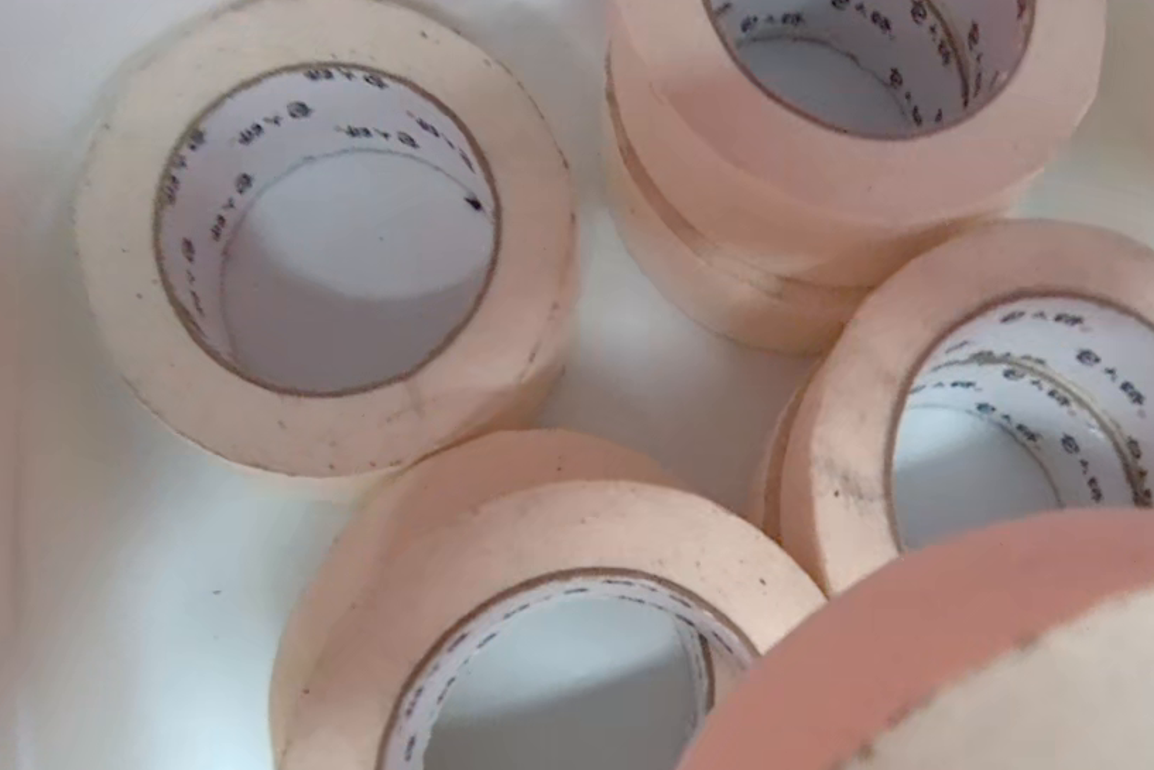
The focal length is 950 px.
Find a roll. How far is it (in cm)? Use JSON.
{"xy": [302, 78], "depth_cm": 23.4}
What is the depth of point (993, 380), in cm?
24.5
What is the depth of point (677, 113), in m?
0.203
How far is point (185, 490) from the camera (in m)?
0.244
